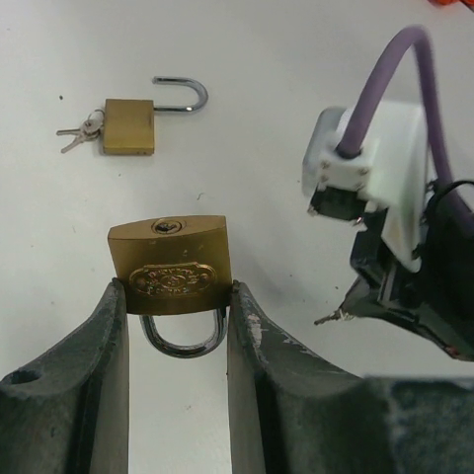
Query: From this photo, how wide is the brass padlock at (x=171, y=261) (cm)? Number only.
Result: 3.6
Query: The brass padlock at (x=171, y=261) — depth (cm)? Number only.
Result: 13.0
